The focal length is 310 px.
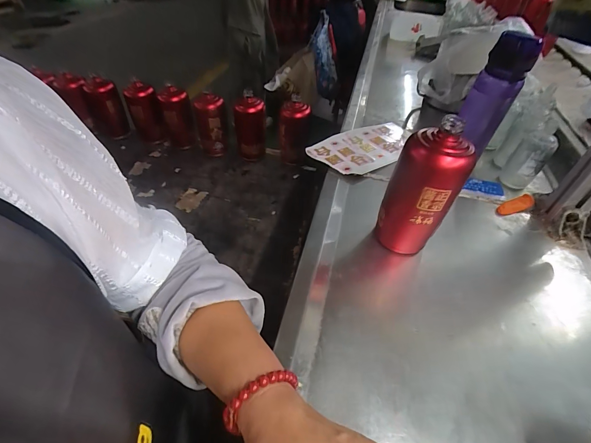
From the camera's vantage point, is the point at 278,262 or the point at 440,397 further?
the point at 278,262

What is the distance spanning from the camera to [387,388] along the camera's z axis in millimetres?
315

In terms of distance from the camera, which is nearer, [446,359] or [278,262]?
[446,359]

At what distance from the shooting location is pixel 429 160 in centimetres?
36.0

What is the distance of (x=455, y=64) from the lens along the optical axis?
70.0 centimetres

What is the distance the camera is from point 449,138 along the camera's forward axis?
1.140ft

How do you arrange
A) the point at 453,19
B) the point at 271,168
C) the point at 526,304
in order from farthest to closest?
the point at 453,19, the point at 271,168, the point at 526,304

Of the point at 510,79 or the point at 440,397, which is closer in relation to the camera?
the point at 440,397

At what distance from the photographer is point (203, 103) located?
0.81 metres

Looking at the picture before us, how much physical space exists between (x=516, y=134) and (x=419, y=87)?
0.26 meters

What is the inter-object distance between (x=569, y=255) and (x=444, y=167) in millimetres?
305

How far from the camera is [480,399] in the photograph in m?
0.32

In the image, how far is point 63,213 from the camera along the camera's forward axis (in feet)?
0.64

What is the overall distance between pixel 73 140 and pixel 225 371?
19.7 centimetres

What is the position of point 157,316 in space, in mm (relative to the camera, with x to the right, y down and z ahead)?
(-127, 87, 285)

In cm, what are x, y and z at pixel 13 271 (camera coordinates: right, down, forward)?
(-14.9, 2.6, 16.3)

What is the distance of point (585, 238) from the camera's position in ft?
1.53

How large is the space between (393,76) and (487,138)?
716 mm

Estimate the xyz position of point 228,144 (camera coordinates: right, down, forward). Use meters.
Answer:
(-0.189, -0.217, 0.867)

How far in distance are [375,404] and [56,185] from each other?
32.4 centimetres

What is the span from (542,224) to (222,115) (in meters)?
0.74

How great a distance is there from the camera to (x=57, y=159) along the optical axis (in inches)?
8.02

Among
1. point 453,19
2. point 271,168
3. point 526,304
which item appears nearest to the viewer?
point 526,304
